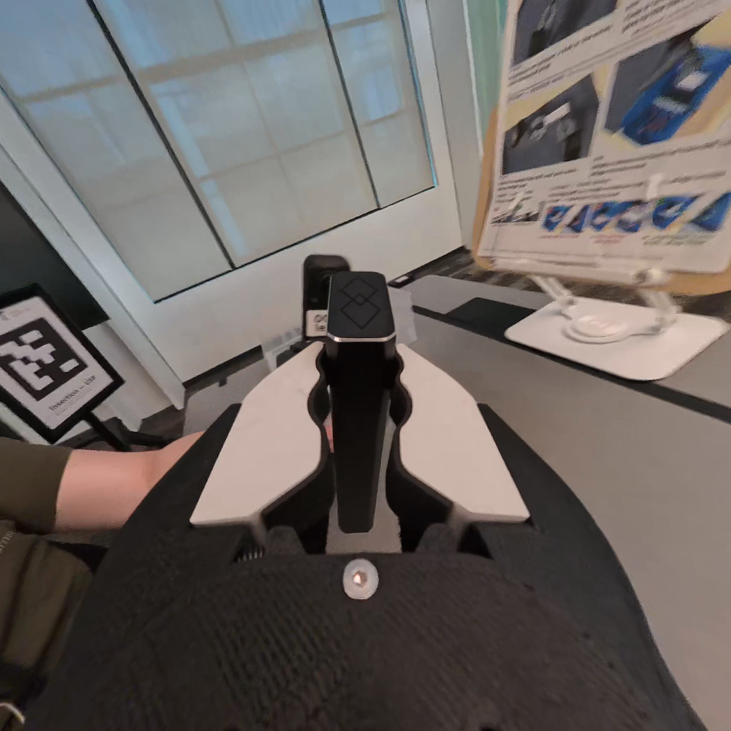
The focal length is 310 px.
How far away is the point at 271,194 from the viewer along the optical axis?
2.681 m

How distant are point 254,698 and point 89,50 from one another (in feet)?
11.018

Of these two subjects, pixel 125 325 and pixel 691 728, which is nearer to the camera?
pixel 691 728

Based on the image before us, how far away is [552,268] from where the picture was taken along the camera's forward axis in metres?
0.377

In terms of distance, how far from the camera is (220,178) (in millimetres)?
2497

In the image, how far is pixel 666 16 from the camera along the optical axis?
265 mm

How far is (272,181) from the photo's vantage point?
2654 mm

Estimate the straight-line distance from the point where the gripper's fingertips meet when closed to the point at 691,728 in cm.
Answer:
12.6

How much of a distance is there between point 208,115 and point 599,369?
3.110m

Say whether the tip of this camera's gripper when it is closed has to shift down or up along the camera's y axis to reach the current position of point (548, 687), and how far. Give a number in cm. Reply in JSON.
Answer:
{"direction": "down", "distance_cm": 4.9}

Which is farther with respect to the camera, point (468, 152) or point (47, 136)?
point (468, 152)

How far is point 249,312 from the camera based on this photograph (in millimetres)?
2863

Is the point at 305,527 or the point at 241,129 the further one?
the point at 241,129

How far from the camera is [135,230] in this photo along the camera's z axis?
2374mm

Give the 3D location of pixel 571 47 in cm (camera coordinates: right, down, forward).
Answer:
(22.3, -34.6, 33.3)

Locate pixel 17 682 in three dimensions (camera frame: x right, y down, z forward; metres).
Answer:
(-0.309, 0.281, 0.272)

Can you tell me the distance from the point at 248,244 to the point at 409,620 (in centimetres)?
308.9

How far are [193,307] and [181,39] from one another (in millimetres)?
1861

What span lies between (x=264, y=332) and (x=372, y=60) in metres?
2.582

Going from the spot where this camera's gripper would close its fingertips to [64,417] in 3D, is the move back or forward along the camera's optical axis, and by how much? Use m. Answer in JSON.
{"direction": "forward", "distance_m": 0.590}

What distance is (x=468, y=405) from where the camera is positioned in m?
0.093

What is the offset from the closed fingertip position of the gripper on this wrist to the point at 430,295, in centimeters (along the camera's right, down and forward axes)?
(17.2, -17.7, 66.1)

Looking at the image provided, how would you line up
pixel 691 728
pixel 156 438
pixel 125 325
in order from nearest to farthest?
1. pixel 691 728
2. pixel 156 438
3. pixel 125 325

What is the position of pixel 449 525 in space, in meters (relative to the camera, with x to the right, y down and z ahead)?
(0.017, 0.033, 0.064)

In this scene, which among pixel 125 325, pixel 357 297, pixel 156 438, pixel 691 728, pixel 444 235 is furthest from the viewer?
pixel 444 235

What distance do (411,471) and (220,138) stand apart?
10.433 feet

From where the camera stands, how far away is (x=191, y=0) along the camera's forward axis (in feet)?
6.902
